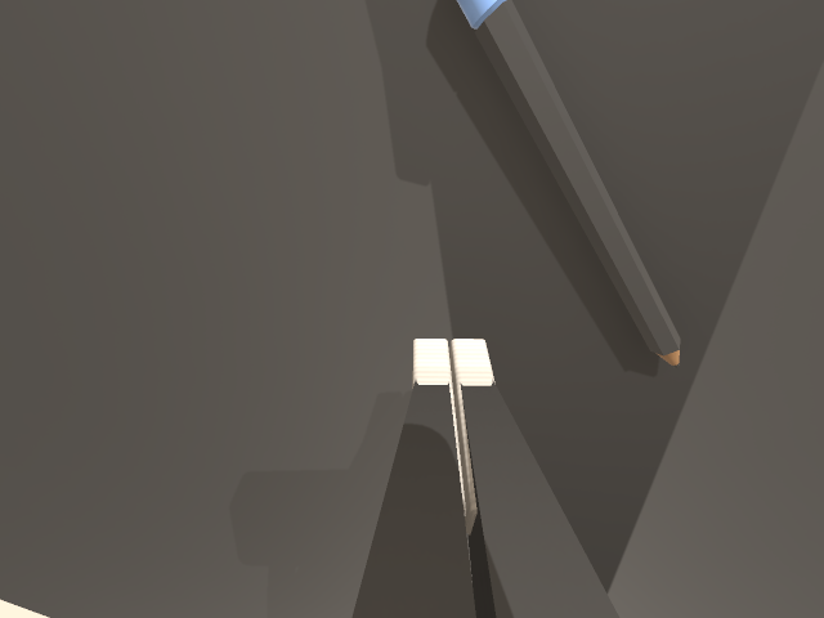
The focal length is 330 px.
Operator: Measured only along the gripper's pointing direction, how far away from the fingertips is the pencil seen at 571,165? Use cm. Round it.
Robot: Still 2 centimeters.
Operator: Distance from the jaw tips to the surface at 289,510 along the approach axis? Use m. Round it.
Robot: Around 0.02 meters to go.
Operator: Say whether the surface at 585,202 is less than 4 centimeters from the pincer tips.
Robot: No
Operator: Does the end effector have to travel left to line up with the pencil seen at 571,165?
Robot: No
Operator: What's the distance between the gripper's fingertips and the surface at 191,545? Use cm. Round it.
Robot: Something like 31 centimeters.
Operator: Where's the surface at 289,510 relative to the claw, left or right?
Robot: I'm going with left.
